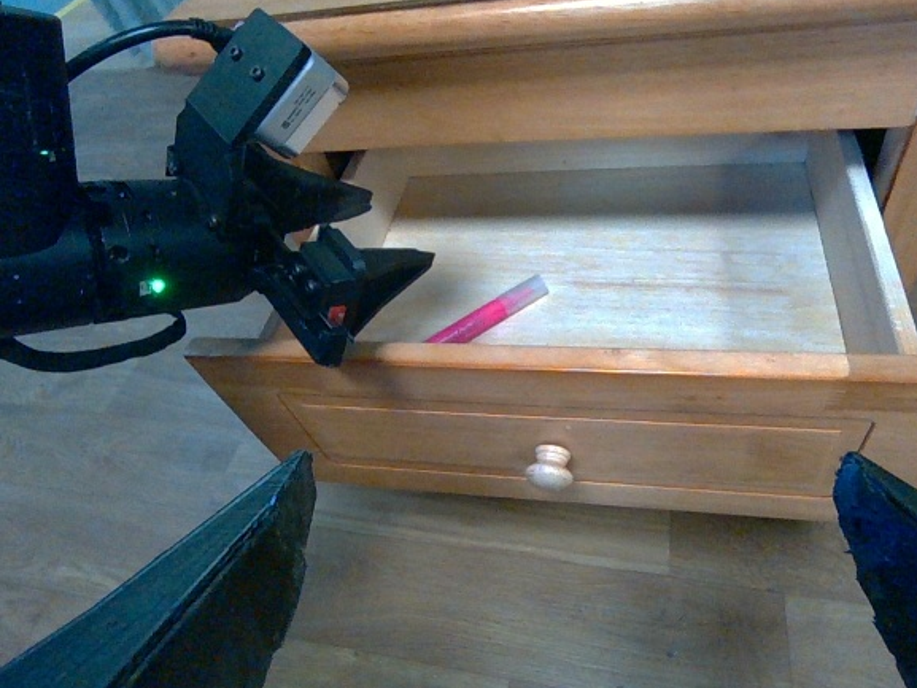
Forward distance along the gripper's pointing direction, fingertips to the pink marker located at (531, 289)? 32.5 centimetres.
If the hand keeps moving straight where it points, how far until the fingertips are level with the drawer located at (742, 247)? 33.6 centimetres.
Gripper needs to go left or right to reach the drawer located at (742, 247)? Right.
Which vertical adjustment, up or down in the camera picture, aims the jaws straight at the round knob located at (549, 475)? Down.
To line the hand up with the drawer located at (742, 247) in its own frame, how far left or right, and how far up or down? 15.5 centimetres to the right, 10.5 centimetres down.
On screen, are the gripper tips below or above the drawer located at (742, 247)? Below.
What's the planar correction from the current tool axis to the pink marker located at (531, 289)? 0.7 centimetres to the right, 13.3 centimetres down.
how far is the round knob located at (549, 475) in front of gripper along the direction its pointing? 16.7 centimetres.
